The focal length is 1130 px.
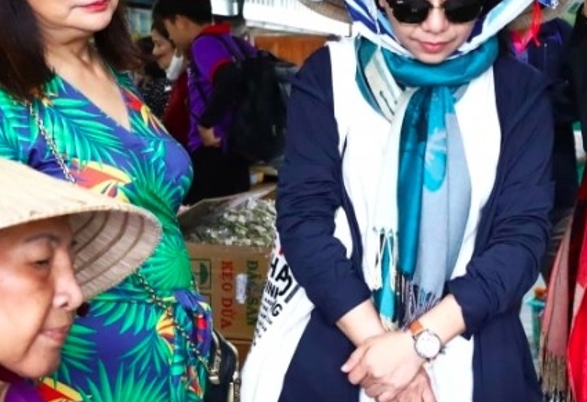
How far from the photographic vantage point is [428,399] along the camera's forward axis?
5.67 ft

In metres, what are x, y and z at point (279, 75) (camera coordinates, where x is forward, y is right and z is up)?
(4.96, -0.05, 0.53)

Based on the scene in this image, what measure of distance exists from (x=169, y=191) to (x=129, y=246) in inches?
13.0

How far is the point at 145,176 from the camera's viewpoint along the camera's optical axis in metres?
1.83

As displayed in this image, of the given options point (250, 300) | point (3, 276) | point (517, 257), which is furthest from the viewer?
point (250, 300)

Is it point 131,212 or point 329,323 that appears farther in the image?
point 329,323

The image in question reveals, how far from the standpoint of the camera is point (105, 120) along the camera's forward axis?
5.97 feet

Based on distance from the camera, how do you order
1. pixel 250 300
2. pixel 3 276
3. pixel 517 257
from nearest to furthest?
pixel 3 276 → pixel 517 257 → pixel 250 300

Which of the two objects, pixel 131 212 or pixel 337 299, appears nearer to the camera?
pixel 131 212

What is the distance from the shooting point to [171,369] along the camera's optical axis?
1800 mm

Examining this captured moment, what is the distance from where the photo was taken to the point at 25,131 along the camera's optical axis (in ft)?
5.71

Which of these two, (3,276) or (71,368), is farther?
(71,368)

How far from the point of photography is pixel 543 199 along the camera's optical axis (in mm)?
1812

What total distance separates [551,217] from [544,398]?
0.36 meters

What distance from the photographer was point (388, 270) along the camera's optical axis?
1805 mm

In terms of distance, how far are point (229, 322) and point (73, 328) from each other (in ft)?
5.75

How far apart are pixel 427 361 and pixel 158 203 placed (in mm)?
497

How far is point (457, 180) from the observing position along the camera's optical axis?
1788mm

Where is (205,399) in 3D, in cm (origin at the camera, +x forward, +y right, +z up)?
(193, -15, -34)

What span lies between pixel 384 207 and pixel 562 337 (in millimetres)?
613

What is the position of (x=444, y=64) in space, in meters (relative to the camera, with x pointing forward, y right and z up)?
(1.81, 0.24, 0.22)

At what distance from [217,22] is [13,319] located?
14.6ft

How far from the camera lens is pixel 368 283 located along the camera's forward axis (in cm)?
183
